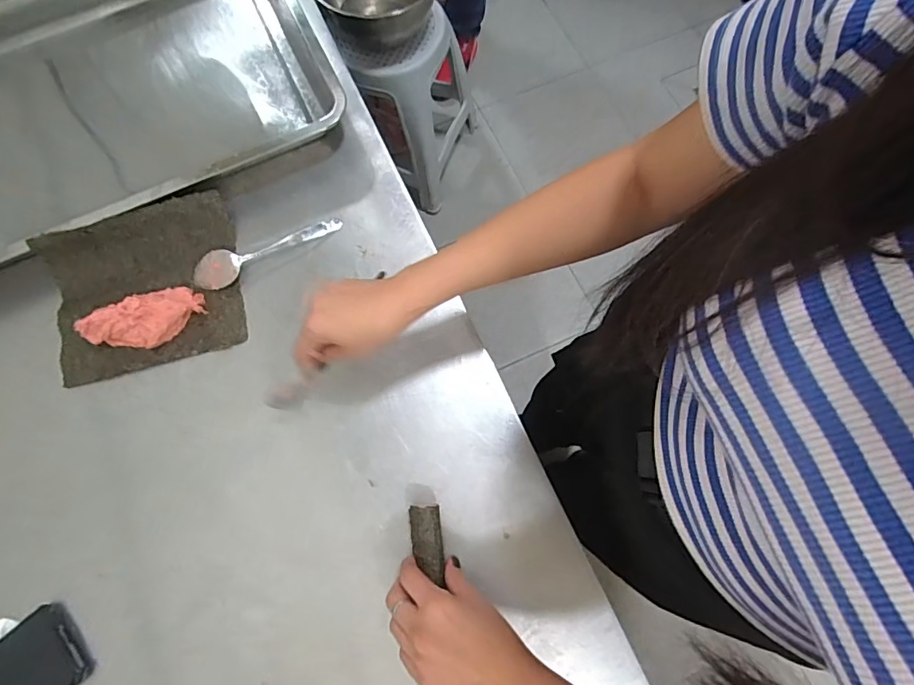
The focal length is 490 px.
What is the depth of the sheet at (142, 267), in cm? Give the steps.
Endpoints: (33, 255), (227, 205)
Actual span ≈ 22.1 cm
Span in the image = √((227 − 33)² + (255 − 205)²) = 200 px
Depth = focal length × actual span ÷ span in the image = 490 × 22.1 ÷ 200 = 54.1 cm
